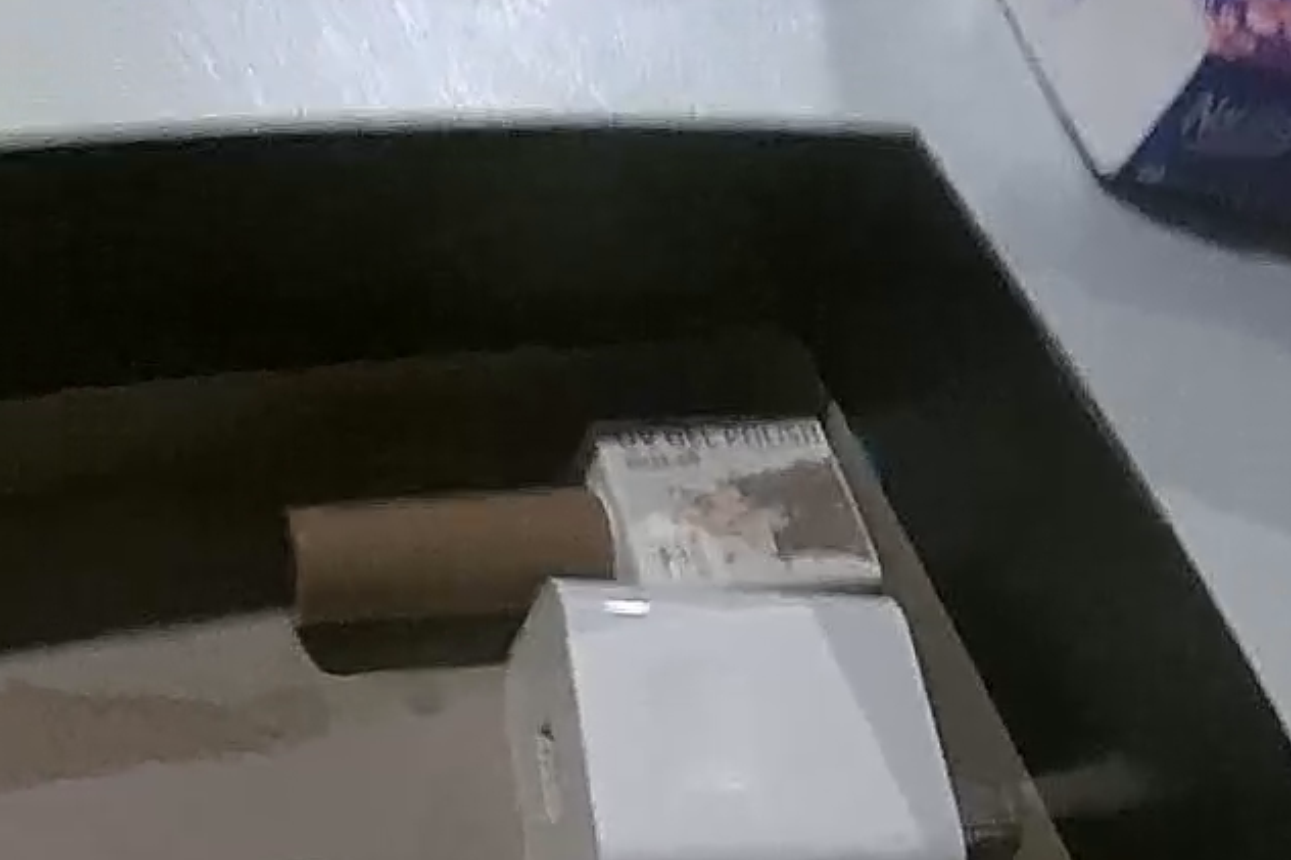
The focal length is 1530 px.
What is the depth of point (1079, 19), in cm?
35.1
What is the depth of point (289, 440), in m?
0.209
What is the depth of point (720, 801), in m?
0.182
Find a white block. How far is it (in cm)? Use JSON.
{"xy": [724, 758], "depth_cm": 18.6}
